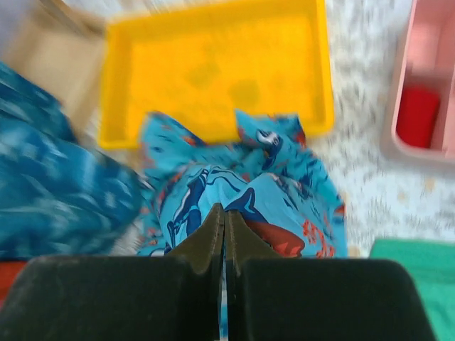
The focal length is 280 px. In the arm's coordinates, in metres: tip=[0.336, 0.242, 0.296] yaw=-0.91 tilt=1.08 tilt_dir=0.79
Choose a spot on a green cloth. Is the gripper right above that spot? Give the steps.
Green cloth: pixel (429, 262)
Going straight down, the gripper lands at: (274, 221)
Offset right in the picture ≈ 0.203 m
Offset up in the picture ≈ -0.057 m
Picture right, in the arm's axes = (cos(yaw), sin(yaw)) = (cos(-0.91), sin(-0.91)) = (0.614, -0.790)
Picture up, in the arm's axes = (-sin(yaw), cos(yaw)) = (0.790, 0.614)
Move = offset right × picture right + offset up × picture up = 0.203 × (0.614, -0.790) + (-0.057) × (0.790, 0.614) = (0.080, -0.195) m
Goal = tip + move = (0.336, 0.242) + (0.080, -0.195) = (0.416, 0.047) m
Length of the move = √(0.080² + (-0.195)²) = 0.211 m
Lined up (within 0.02 m)? 0.211 ≥ 0.02, so no
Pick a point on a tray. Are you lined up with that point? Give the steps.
Tray: pixel (195, 64)
Going straight down, the gripper lands at: (274, 221)
Offset right in the picture ≈ -0.133 m
Offset up in the picture ≈ 0.284 m
Picture right, in the arm's axes = (cos(yaw), sin(yaw)) = (cos(-0.91), sin(-0.91)) = (0.614, -0.790)
Picture up, in the arm's axes = (-sin(yaw), cos(yaw)) = (0.790, 0.614)
Move = offset right × picture right + offset up × picture up = -0.133 × (0.614, -0.790) + 0.284 × (0.790, 0.614) = (0.143, 0.279) m
Goal = tip + move = (0.336, 0.242) + (0.143, 0.279) = (0.479, 0.521) m
Length of the move = √(0.143² + 0.279²) = 0.314 m
Lined up (within 0.02 m)? 0.314 ≥ 0.02, so no
